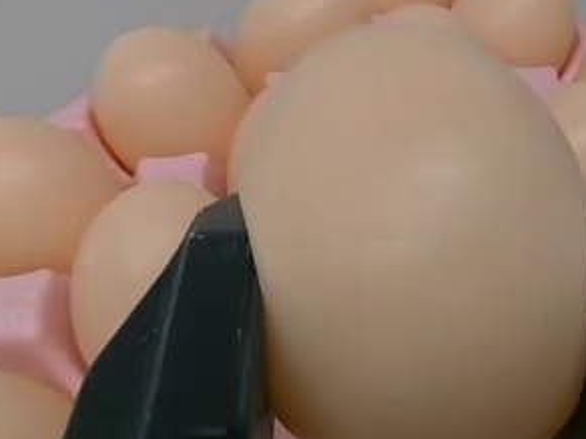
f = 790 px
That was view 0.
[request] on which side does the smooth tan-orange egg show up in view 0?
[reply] Left.
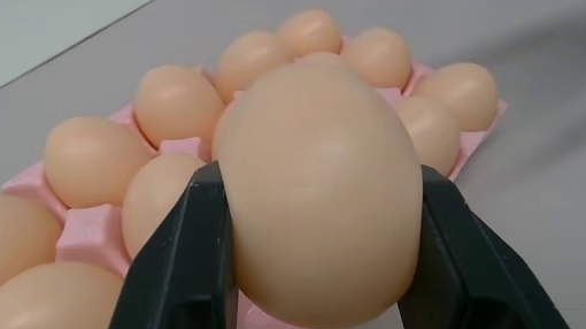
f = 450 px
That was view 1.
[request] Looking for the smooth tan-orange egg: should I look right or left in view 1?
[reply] Left.
